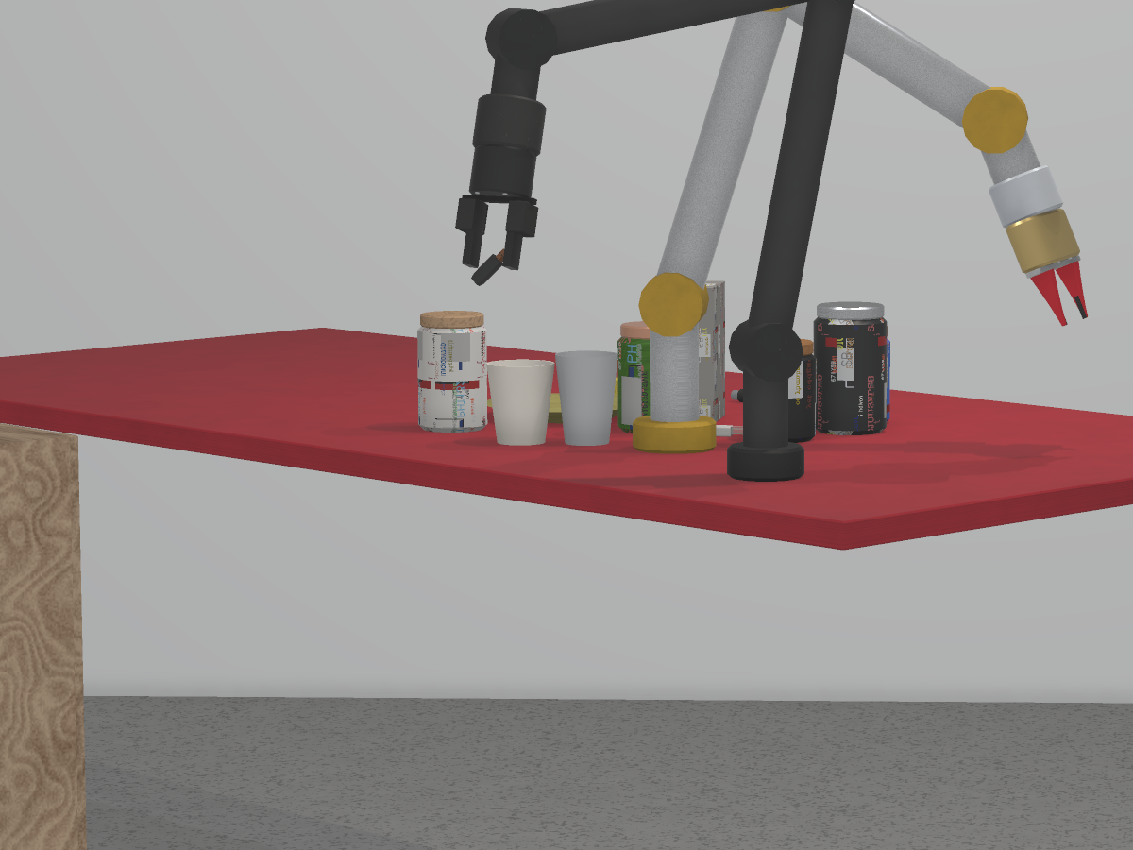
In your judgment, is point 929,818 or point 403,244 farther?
point 403,244

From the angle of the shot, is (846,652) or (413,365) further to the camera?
(846,652)

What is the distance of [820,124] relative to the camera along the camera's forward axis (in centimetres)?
431.6

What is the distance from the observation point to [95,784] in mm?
6616

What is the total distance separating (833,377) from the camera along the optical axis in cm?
471.9

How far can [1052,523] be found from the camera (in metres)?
7.23

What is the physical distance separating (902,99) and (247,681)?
161.4 centimetres

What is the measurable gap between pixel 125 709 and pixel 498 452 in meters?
2.80

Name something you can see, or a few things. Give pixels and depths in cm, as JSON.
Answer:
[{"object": "plug", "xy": [488, 268], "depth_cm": 427.0}]

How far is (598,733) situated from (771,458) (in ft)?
8.98

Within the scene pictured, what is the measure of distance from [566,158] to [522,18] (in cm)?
293.6

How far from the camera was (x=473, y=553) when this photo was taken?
7.30 metres

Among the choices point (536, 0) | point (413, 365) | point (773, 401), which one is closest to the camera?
point (773, 401)

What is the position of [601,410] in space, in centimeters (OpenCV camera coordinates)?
(4.1, -1.7, 464.1)

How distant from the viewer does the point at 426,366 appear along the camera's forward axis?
477.3 cm

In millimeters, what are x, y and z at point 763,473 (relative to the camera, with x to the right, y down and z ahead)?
(215, 53, 4330)

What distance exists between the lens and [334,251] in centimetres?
725.1

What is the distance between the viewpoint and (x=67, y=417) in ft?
16.49
